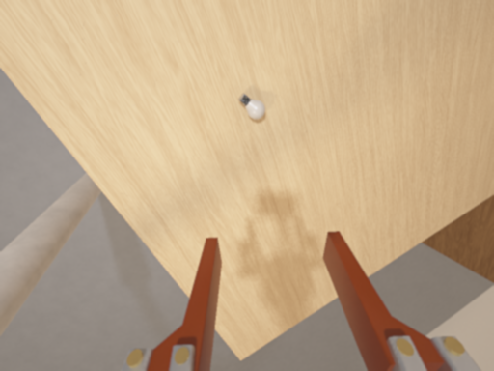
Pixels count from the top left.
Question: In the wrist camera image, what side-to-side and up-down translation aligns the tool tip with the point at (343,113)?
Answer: Slide 6 in right and 1 in up.

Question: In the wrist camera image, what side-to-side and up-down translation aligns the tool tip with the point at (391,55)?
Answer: Slide 8 in right and 4 in up.

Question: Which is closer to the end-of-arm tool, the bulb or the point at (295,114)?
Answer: The bulb is the closer one.

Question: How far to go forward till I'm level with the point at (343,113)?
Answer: Close to 10 in.

